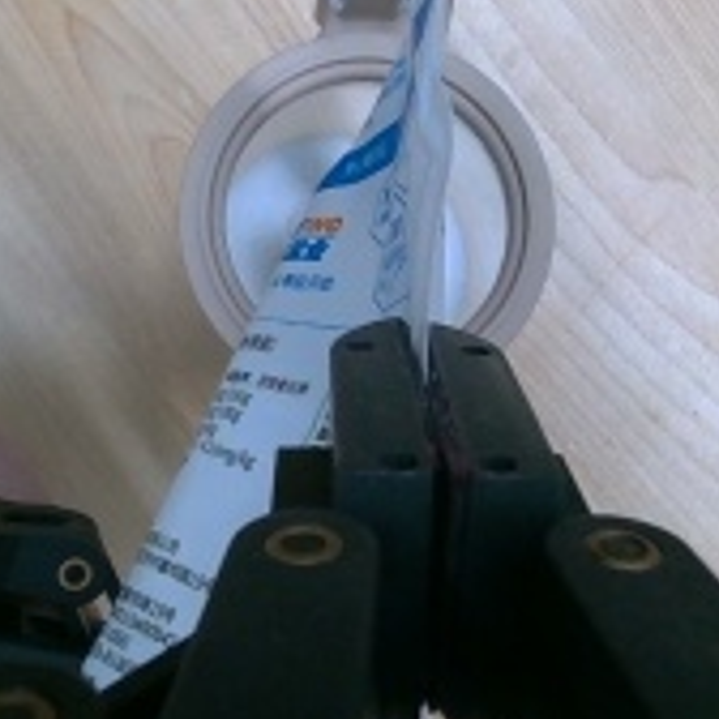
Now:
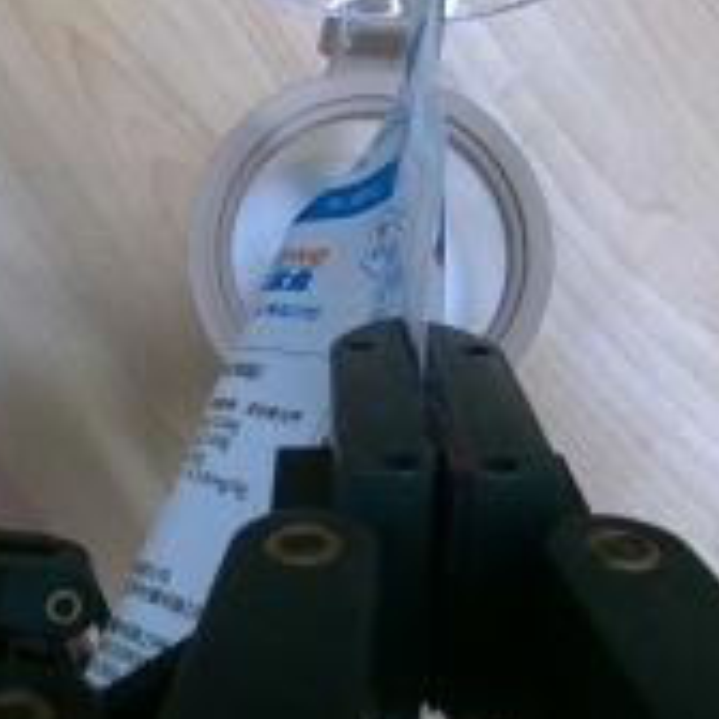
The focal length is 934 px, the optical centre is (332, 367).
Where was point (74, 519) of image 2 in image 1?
[81, 493]
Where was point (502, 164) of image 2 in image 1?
[503, 129]
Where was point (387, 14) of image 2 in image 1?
out of view
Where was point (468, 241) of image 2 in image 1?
[468, 210]
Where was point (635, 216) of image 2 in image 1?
[643, 184]
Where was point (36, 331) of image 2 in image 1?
[36, 313]
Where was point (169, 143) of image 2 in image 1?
[166, 120]
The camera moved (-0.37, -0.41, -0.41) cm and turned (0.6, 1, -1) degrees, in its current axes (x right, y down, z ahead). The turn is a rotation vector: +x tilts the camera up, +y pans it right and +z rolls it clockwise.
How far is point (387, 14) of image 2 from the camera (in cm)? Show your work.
Same point in image 1: out of view, so can't triangulate
Depth ≈ 18.5 cm
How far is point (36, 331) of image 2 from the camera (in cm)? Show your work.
Same point in image 1: (36, 313)
Lens distortion: small
Without the rotation = (36, 313) rotated by (-0.6, -1, 1) degrees = (19, 317)
Disparity in x = 19 − 36 = -17 px
Pixels from centre = 19 − 332 = -313 px
Depth = (focal length × move right − pixels from centre × move ahead) ÷ disparity = (934 × (-0.37) − (-313) × (-0.41)) ÷ (-17) = (-345.58 − 128.33) ÷ (-17) = -473.91 ÷ (-17) = 27.9 cm
